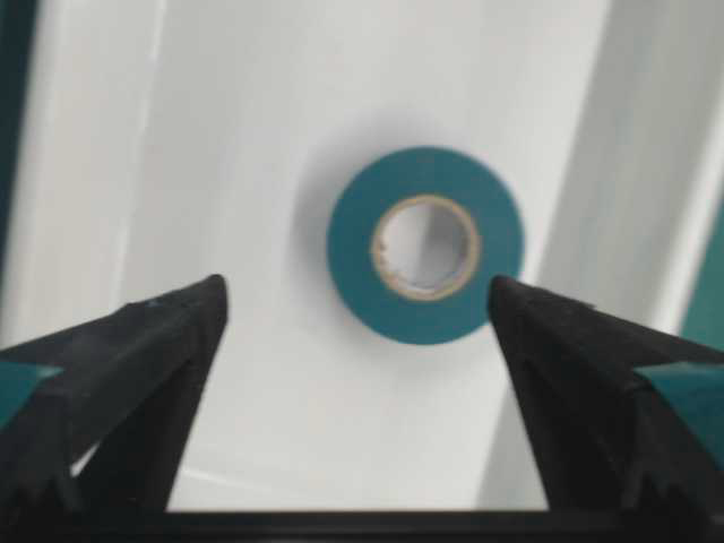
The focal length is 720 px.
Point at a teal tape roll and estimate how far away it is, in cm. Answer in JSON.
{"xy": [436, 172], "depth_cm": 25.7}
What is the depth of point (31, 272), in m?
0.243
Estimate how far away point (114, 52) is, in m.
0.255
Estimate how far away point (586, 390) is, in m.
0.112
